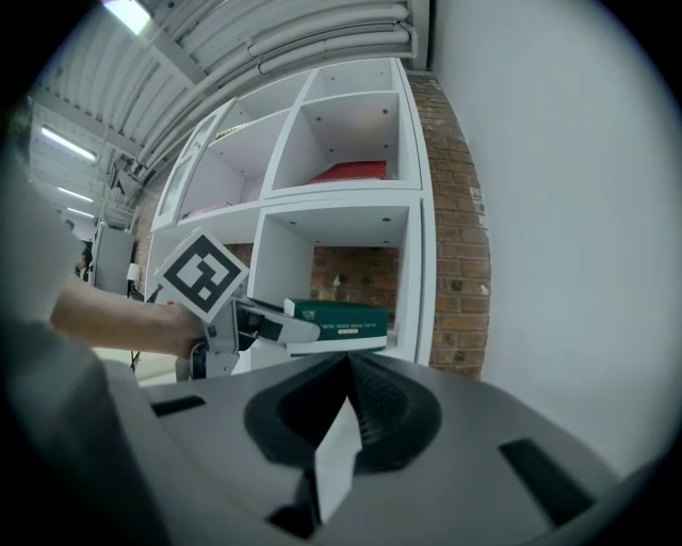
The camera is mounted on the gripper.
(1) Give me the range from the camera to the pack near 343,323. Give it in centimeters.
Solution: 22.9 cm.
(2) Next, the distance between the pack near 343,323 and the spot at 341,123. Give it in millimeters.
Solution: 523 mm.
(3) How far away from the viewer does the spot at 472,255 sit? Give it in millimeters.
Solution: 463 mm.
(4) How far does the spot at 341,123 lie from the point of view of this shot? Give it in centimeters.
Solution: 36.6 cm.
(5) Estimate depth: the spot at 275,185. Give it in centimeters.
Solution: 28.8 cm.
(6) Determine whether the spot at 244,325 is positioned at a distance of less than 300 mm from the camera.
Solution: Yes.
